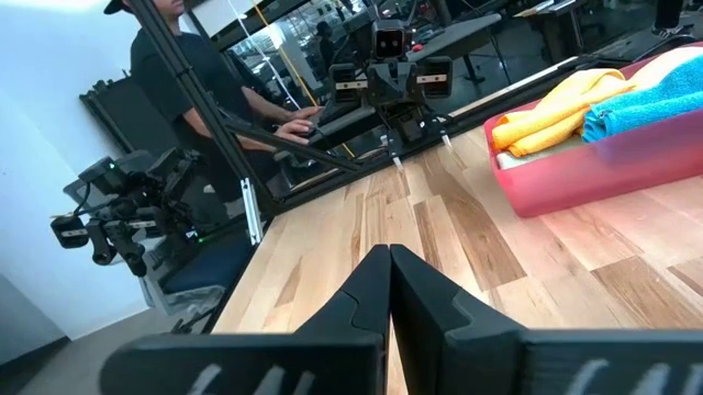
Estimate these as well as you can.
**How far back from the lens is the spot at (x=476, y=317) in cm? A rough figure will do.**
6 cm or so.

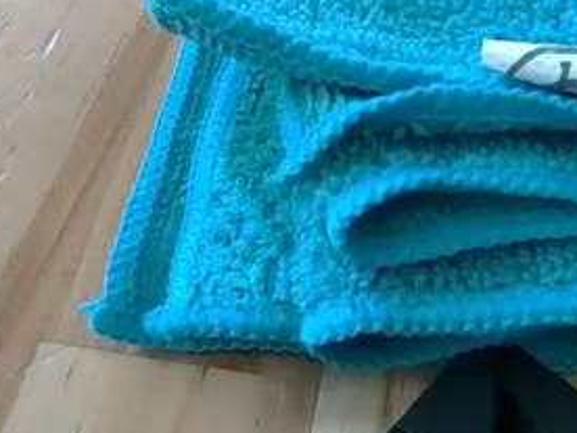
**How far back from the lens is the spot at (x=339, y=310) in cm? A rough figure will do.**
9 cm or so.

